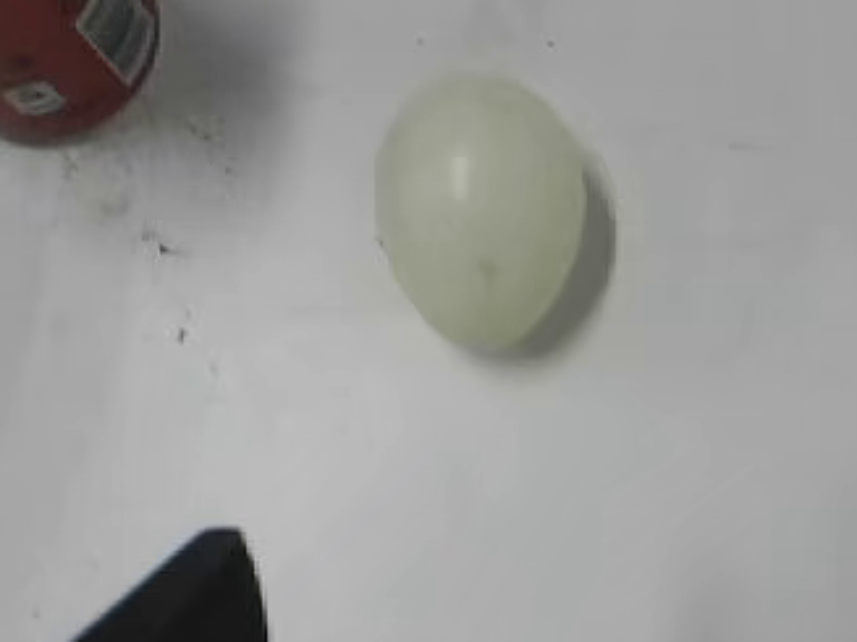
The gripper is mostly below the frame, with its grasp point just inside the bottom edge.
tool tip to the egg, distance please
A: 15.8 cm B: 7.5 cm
A: 15.8 cm
